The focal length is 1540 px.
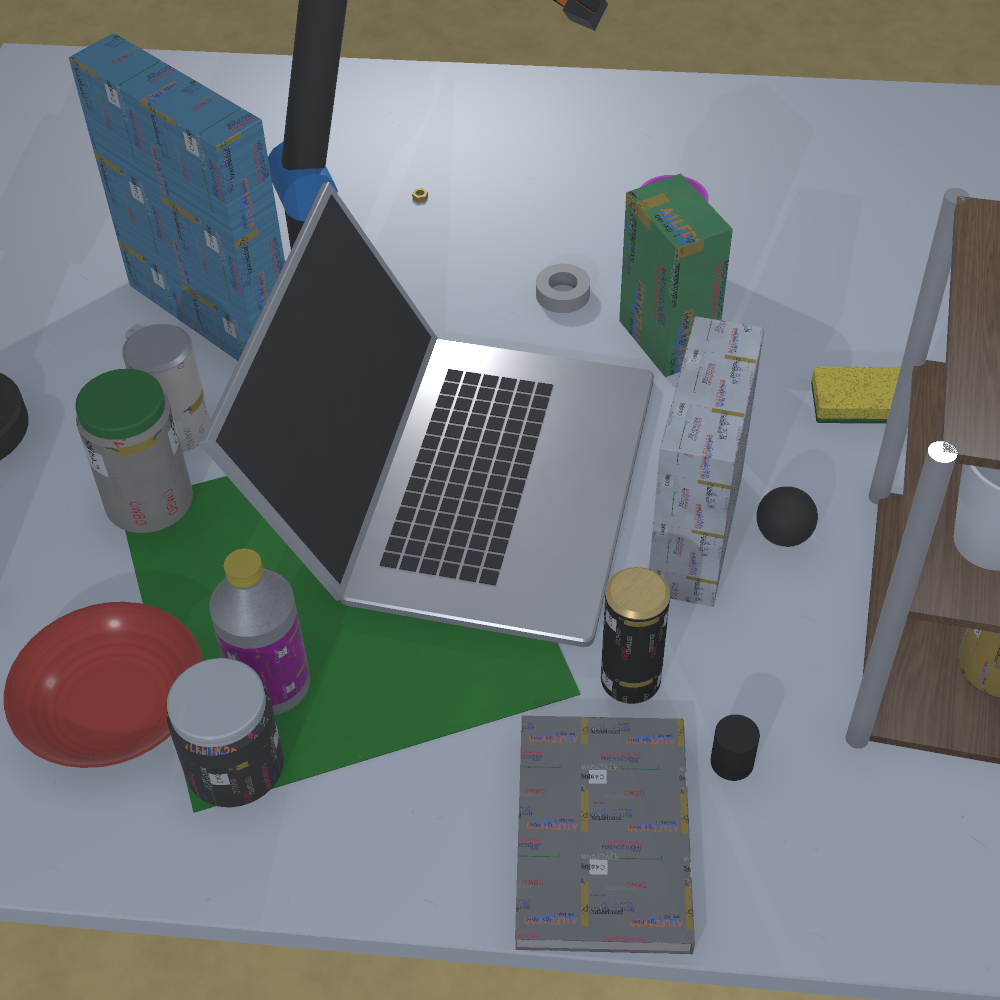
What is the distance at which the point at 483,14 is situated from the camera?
360.7cm

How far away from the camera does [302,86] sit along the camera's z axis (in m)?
1.485

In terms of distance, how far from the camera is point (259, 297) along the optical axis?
1.548 meters

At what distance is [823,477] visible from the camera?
1.512 meters

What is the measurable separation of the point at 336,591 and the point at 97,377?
294mm

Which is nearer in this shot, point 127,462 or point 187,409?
point 127,462

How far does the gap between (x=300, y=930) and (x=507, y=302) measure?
74.3 centimetres

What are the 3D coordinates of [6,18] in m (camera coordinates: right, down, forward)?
(-1.162, -1.134, 3.634)

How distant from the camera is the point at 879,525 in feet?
4.791

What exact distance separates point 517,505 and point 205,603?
0.307 metres

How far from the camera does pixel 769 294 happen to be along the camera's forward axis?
1684mm

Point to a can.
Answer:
(634, 634)

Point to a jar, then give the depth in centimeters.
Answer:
(225,732), 120.9 centimeters

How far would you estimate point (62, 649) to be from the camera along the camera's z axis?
1372 millimetres

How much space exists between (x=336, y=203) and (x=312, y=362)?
0.180 meters

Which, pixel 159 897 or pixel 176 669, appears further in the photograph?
pixel 176 669

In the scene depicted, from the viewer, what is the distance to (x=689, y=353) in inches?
52.82

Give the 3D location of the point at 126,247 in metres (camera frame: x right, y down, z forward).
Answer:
(-0.401, -0.271, 1.657)

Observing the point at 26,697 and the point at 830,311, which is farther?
the point at 830,311
